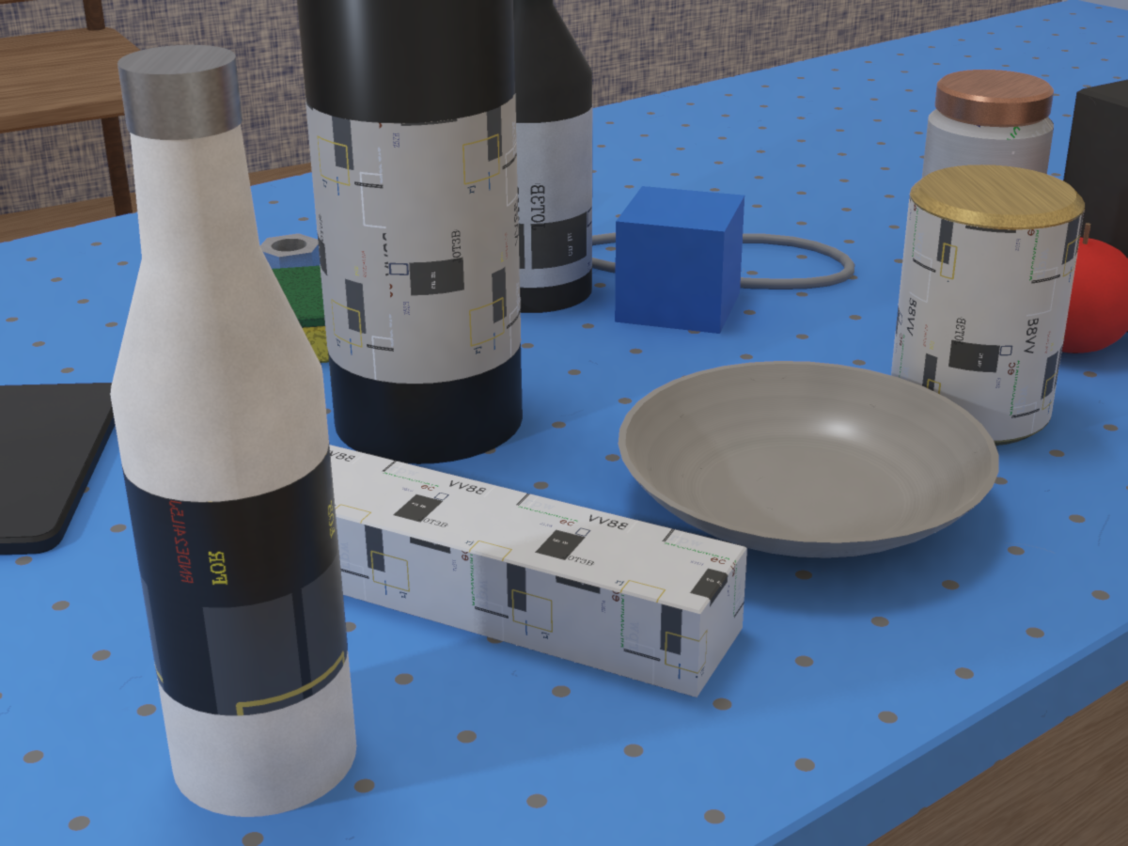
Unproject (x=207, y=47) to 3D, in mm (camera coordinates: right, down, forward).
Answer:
(-95, -100, 406)

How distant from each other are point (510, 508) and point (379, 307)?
0.122 m

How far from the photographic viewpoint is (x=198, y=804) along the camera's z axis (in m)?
0.481

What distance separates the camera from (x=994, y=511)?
0.636m

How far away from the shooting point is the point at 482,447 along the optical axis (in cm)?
68.2

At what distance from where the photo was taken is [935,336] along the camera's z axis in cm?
66.8

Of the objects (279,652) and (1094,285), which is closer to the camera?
(279,652)

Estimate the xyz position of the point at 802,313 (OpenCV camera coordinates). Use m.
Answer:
(0.128, -0.059, 0.818)

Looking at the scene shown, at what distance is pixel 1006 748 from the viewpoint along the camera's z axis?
53.9cm

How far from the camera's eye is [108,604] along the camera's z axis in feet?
1.905

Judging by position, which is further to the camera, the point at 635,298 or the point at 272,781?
the point at 635,298

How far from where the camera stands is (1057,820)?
4.810 feet

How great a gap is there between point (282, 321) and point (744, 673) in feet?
0.716

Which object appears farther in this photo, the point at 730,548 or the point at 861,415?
the point at 861,415

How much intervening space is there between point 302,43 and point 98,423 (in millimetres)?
202

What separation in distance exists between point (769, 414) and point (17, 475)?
33.1cm

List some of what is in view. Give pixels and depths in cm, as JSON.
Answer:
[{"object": "bowl", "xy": [807, 457], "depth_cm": 67.0}, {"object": "block", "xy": [679, 258], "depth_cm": 78.3}]

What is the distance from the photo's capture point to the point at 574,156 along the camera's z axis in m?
0.790
